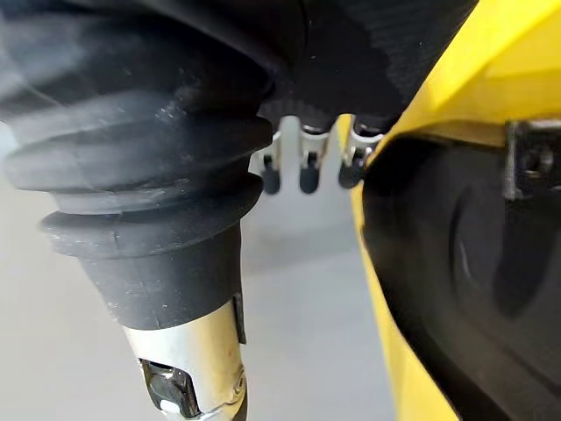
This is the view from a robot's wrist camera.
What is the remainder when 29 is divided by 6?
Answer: The remainder is 5.
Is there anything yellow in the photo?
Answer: Yes, there is something yellow on the right side.
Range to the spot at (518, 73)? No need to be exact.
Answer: About 11 cm.
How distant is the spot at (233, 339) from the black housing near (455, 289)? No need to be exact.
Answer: About 16 cm.
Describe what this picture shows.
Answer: A close-up of a ribbed black rubber sleeve with a shiny metal end, next to a yellow and black object, with a plain grey surface behind them.
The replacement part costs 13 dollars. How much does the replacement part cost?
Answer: 13 dollars
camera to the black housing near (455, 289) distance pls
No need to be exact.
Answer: About 17 cm.
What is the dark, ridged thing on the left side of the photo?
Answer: A ribbed rubber sleeve
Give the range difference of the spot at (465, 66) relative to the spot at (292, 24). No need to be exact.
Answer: About 8 cm.
